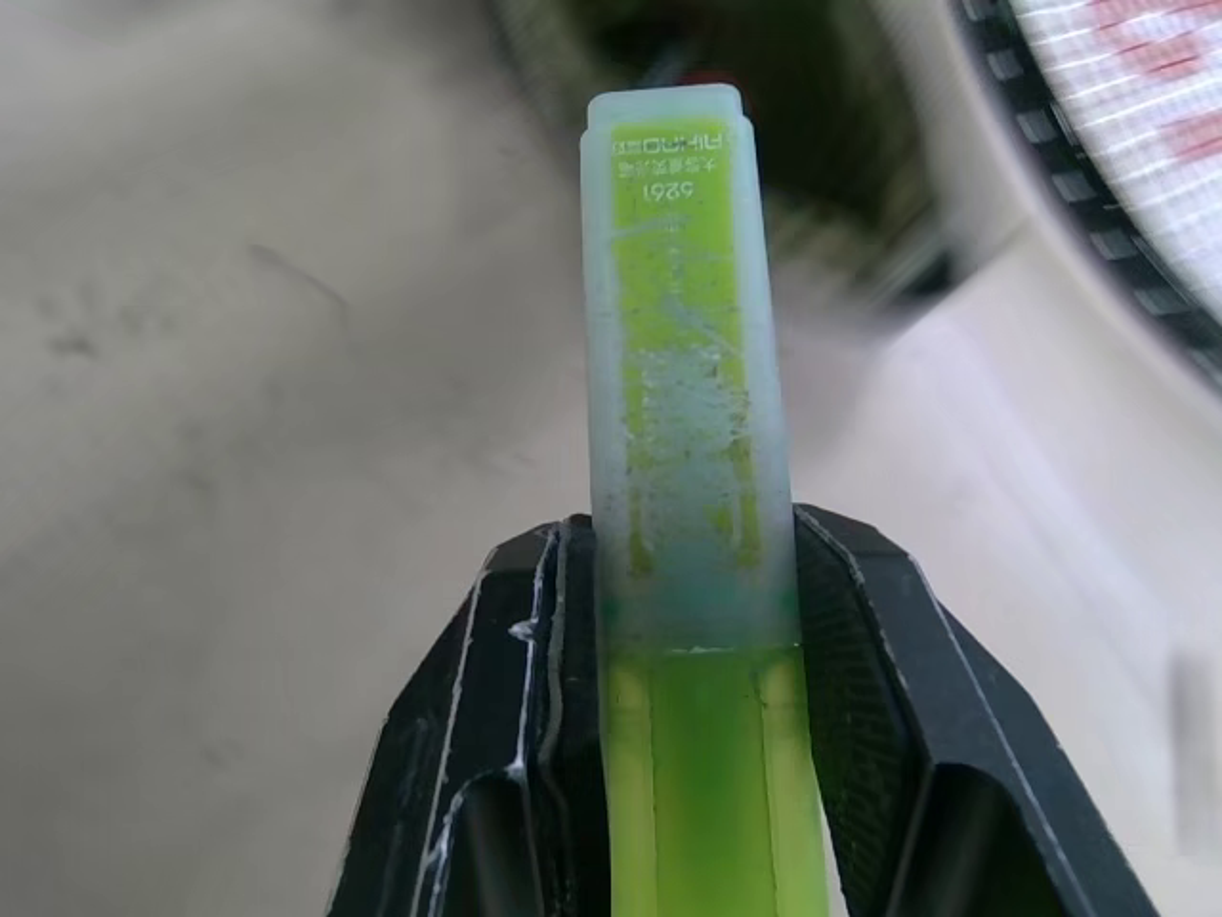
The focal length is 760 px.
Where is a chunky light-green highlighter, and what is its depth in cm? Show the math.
Pixel: (684, 342)
Edge pixels: (592, 509), (789, 499)
Size in the image = √((789 - 592)² + (509 - 499)²) = 197 px
Real size ≈ 2.3 cm
Distance from the camera = focal length · real size / size in the image = 760 · 2.3 / 197 = 8.9 cm
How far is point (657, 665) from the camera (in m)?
0.082
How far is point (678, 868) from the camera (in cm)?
7.9
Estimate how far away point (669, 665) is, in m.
0.082
